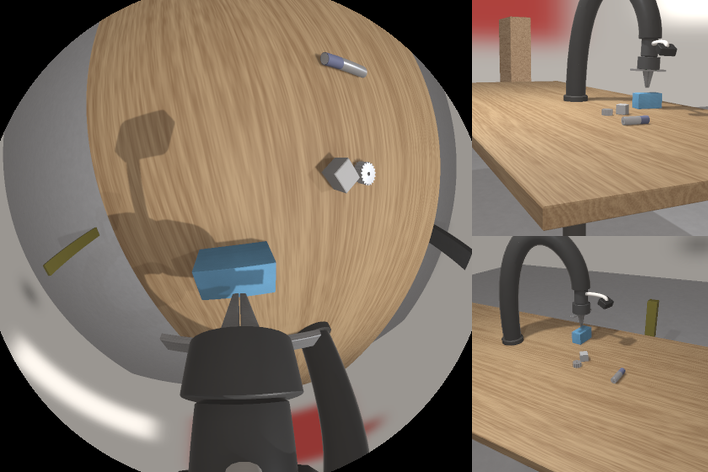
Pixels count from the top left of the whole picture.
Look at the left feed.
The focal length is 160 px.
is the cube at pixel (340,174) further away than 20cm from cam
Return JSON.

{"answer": false}

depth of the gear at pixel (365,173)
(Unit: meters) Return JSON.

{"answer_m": 0.142}

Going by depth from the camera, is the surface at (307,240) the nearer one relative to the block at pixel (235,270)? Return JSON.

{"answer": false}

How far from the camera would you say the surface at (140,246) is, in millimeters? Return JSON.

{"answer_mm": 193}

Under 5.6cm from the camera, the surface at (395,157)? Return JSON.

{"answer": false}

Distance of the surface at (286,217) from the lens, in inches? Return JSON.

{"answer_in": 7.2}

